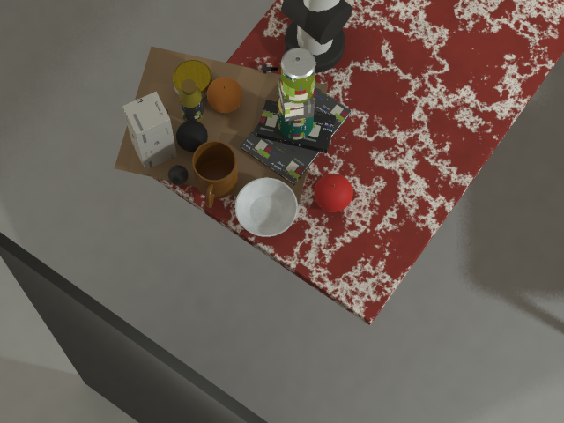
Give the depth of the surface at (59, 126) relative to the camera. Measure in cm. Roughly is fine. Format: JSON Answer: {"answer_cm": 365}
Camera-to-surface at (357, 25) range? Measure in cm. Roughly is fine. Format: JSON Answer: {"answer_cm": 284}
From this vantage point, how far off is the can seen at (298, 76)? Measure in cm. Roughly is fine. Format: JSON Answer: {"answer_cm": 244}
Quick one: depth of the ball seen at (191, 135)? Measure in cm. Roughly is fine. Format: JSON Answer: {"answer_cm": 268}
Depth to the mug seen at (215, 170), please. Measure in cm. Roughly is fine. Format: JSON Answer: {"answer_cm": 272}
